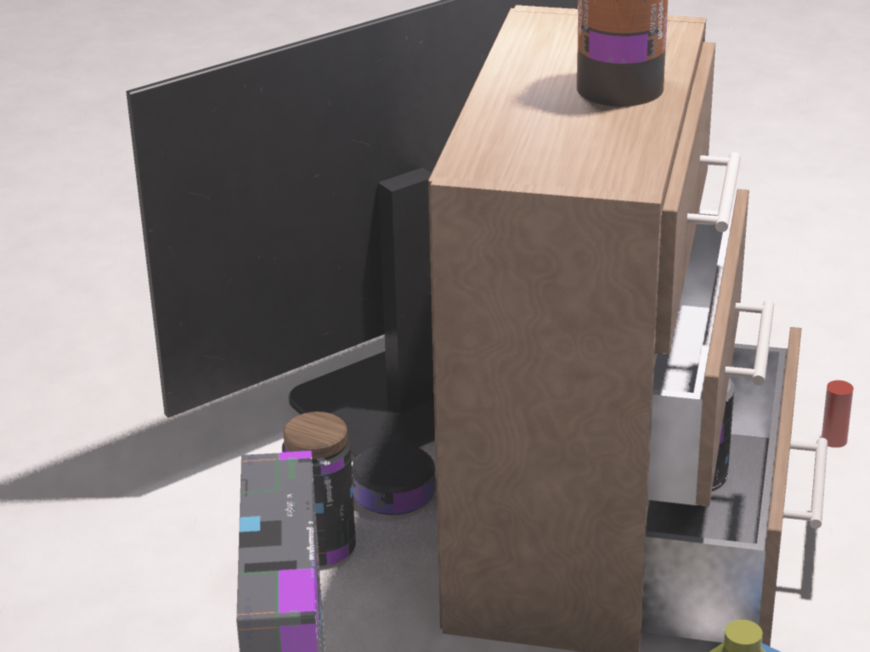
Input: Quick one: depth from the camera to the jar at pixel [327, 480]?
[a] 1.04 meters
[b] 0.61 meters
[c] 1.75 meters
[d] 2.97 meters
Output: [c]
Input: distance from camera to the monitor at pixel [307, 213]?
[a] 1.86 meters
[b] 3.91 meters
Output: [a]
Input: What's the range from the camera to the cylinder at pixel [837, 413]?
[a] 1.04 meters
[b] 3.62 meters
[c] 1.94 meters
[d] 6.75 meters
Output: [c]
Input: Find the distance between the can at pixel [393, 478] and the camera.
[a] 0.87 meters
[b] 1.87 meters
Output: [b]
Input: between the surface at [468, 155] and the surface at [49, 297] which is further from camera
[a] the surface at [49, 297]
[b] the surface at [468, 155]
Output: [a]
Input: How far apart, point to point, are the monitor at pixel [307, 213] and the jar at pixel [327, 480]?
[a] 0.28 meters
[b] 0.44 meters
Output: [a]
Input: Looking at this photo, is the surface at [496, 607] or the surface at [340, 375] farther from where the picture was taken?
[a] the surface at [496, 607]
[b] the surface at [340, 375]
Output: [b]
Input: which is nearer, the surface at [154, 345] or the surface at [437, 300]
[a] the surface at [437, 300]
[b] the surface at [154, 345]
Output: [a]
